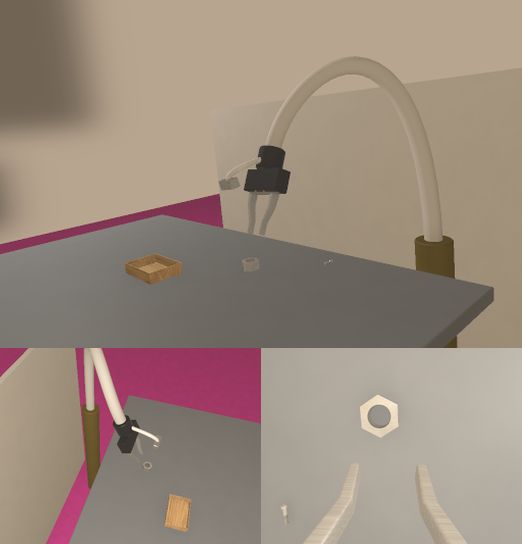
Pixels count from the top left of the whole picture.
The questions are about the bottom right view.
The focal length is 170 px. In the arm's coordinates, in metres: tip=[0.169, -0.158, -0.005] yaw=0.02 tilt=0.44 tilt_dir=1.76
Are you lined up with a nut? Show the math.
Nut: at (368, 419)
Spot straight below the gripper: (393, 445)
Gap right in the image ~ -0.025 m
Gap up in the image ~ 0.032 m
Image right, in the arm's axes = (cos(yaw), sin(yaw)) = (cos(0.02), sin(0.02)) = (1.000, 0.020)
Image up, in the arm's axes = (-sin(yaw), cos(yaw)) = (-0.020, 1.000)
Move = gap right * image right + gap up * image up = -0.025 * (1.000, 0.020) + 0.032 * (-0.020, 1.000) = (-0.026, 0.032) m
New position = tip + move = (0.169, -0.158) + (-0.026, 0.032) = (0.143, -0.126) m
Distance to move = sqrt((-0.026)**2 + 0.032**2) = 0.041 m
Lined up (within 0.02 m)? 0.041 >= 0.02, so no
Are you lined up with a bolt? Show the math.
Bolt: at (285, 513)
Spot straight below the gripper: (393, 445)
Gap right in the image ~ -0.141 m
Gap up in the image ~ -0.098 m
Image right, in the arm's axes = (cos(yaw), sin(yaw)) = (cos(0.02), sin(0.02)) = (1.000, 0.020)
Image up, in the arm's axes = (-sin(yaw), cos(yaw)) = (-0.020, 1.000)
Move = gap right * image right + gap up * image up = -0.141 * (1.000, 0.020) + (-0.098) * (-0.020, 1.000) = (-0.139, -0.101) m
New position = tip + move = (0.169, -0.158) + (-0.139, -0.101) = (0.030, -0.259) m
Distance to move = sqrt((-0.139)**2 + (-0.101)**2) = 0.172 m
Lined up (within 0.02 m)? 0.172 >= 0.02, so no
